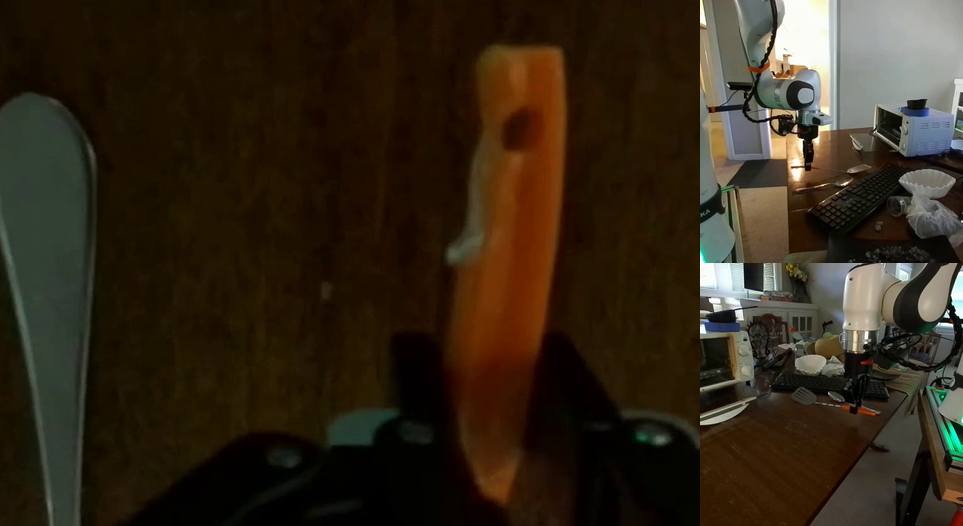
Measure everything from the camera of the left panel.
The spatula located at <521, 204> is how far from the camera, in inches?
about 6 in
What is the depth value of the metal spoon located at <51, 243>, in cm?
about 20 cm
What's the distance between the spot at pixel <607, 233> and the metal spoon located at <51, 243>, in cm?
about 12 cm
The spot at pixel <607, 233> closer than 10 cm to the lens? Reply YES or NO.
NO
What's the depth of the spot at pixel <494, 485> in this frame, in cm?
about 16 cm
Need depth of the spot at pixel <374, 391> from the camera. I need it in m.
about 0.21 m
